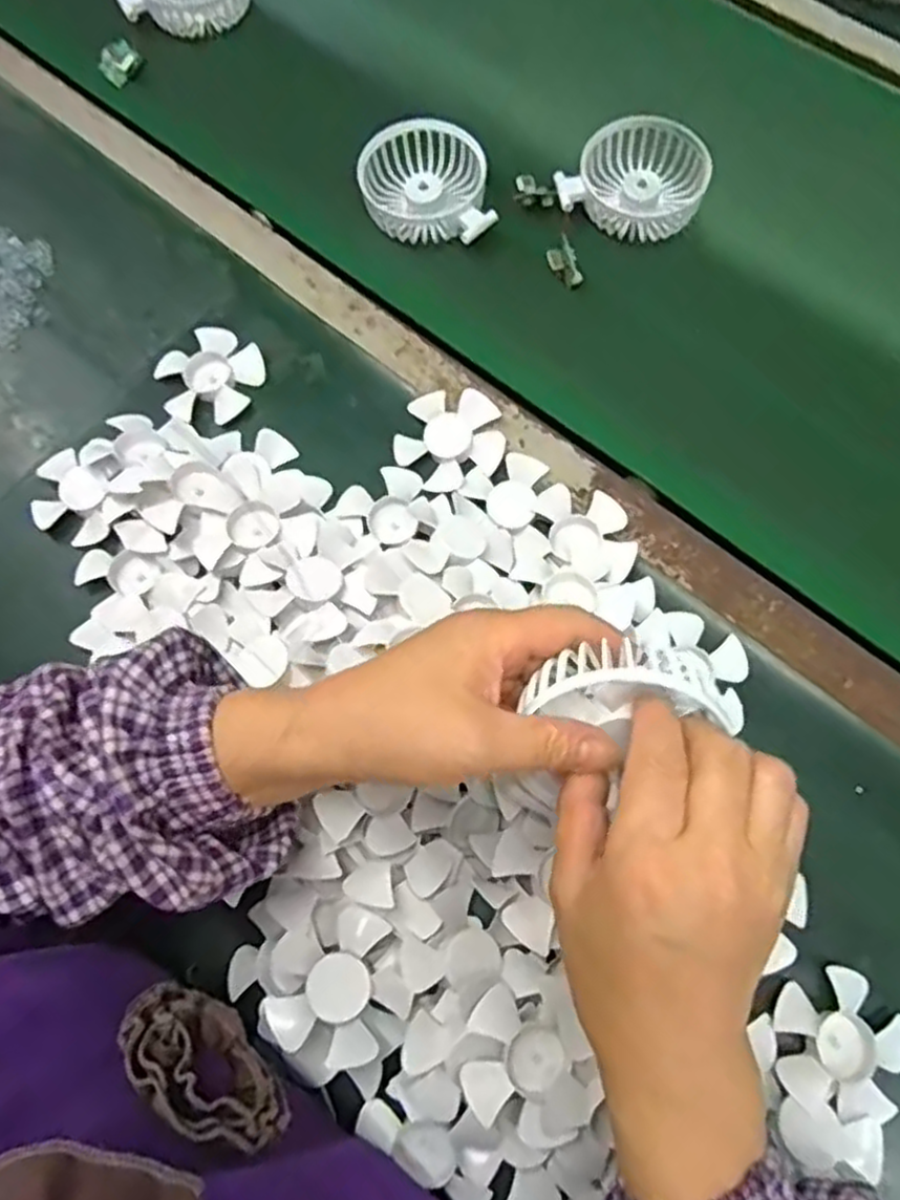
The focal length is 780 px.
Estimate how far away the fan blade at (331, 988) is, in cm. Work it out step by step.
Edge pixels: (275, 943), (390, 1052)
Real span ≈ 7.7 cm
Span in pixels = sqrt((390 - 275)^2 + (1052 - 943)^2) = 158 px
Distance from the camera = focal length * real span / span in pixels = 780 * 7.7 / 158 = 38.0 cm
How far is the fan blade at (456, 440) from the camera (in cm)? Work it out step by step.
Edge pixels: (393, 442), (506, 442)
Real span ≈ 7.3 cm
Span in pixels = 506 - 393 = 113 px
Distance from the camera = focal length * real span / span in pixels = 780 * 7.3 / 113 = 50.4 cm
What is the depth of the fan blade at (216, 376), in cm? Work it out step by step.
Edge pixels: (153, 376), (266, 376)
Real span ≈ 7.6 cm
Span in pixels = 266 - 153 = 113 px
Distance from the camera = focal length * real span / span in pixels = 780 * 7.6 / 113 = 52.5 cm
